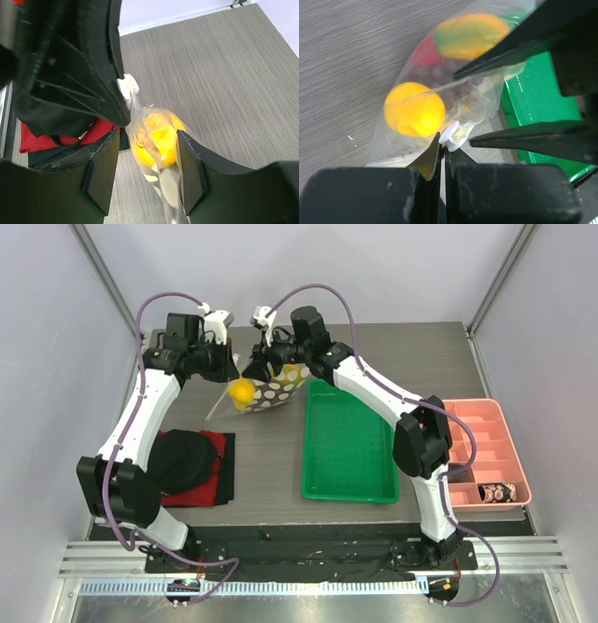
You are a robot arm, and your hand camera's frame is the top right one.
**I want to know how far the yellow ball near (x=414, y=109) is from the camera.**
210 mm

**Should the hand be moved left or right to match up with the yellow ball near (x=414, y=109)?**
left

